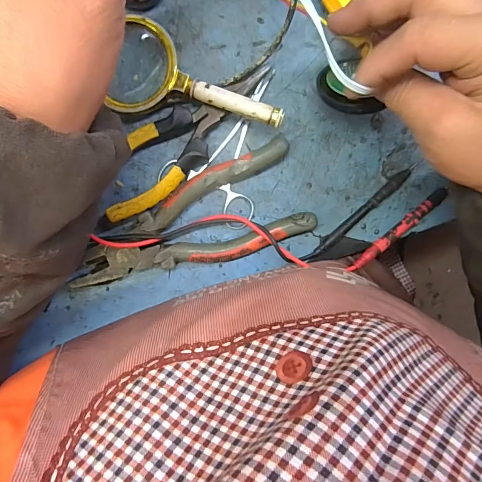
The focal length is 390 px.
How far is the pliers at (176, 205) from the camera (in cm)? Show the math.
Opposite edges: (70, 287), (287, 141)
Physical size parallel to the image plane ≈ 20.3 cm
Apparent size = √((287 - 70)² + (287 - 141)²) = 262 px
Depth = focal length × physical size / apparent size = 390 × 20.3 / 262 = 30.2 cm
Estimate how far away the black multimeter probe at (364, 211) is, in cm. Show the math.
Opposite edges: (309, 258), (414, 166)
Physical size parallel to the image plane ≈ 11.4 cm
Apparent size = √((414 - 309)² + (258 - 166)²) = 140 px
Depth = focal length × physical size / apparent size = 390 × 11.4 / 140 = 31.8 cm
